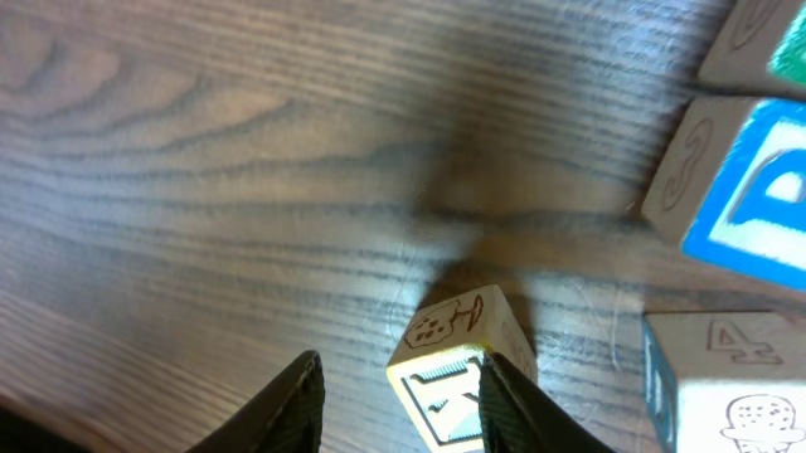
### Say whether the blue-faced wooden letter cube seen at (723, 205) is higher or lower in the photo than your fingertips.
higher

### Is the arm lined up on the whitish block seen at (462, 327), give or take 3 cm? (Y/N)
Y

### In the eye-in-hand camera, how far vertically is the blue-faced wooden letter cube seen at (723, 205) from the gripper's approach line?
4.4 cm up

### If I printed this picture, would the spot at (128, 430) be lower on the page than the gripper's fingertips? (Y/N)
Y

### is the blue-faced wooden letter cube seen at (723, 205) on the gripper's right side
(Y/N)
Y

